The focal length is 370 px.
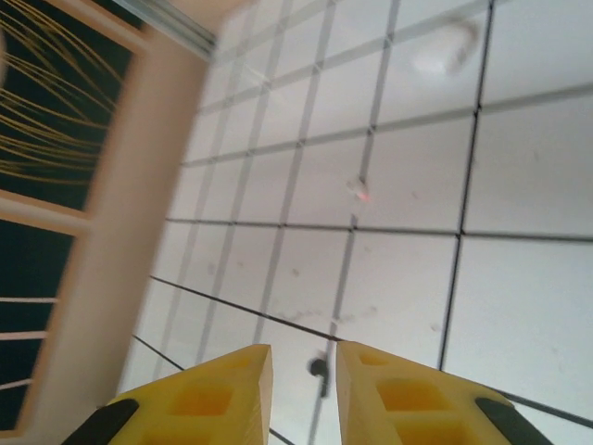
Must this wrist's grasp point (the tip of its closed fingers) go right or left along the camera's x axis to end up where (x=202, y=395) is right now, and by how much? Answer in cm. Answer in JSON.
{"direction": "left", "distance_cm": 2.0}

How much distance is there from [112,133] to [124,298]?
29.7cm

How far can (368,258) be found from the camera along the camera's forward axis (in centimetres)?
32.0

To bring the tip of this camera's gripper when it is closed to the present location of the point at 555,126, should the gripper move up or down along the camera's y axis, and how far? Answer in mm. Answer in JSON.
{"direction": "up", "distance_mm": 101}

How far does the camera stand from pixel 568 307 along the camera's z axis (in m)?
0.21

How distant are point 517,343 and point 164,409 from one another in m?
0.23

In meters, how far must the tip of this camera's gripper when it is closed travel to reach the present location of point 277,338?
0.29

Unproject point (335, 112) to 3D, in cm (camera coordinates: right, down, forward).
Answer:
(4.3, -12.4, 40.0)

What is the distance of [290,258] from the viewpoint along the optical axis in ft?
1.28

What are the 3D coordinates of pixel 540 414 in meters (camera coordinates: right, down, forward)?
(0.140, 0.108, 0.207)

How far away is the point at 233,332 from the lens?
0.43 metres

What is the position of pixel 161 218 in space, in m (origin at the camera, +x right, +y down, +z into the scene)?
(-0.255, -0.015, 0.693)

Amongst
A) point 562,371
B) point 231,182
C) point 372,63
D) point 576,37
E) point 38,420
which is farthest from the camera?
point 38,420

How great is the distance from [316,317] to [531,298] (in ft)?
0.58

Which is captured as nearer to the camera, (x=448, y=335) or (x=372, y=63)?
(x=448, y=335)

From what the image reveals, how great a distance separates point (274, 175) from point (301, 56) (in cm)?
16.5

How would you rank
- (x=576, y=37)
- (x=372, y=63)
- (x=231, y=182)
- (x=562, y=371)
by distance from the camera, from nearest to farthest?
(x=562, y=371) < (x=576, y=37) < (x=372, y=63) < (x=231, y=182)

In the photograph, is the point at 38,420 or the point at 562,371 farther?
the point at 38,420

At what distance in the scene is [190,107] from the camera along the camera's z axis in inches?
29.28

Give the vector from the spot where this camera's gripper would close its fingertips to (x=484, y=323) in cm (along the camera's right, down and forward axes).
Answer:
(12.2, 3.0, 14.8)

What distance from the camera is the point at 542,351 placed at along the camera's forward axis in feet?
0.70

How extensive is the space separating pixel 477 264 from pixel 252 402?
233 millimetres

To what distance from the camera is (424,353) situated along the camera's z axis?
26.3 centimetres

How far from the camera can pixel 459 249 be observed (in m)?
0.27

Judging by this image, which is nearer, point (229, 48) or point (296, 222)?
point (296, 222)

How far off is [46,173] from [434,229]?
598mm

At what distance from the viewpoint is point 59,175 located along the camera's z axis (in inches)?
23.45
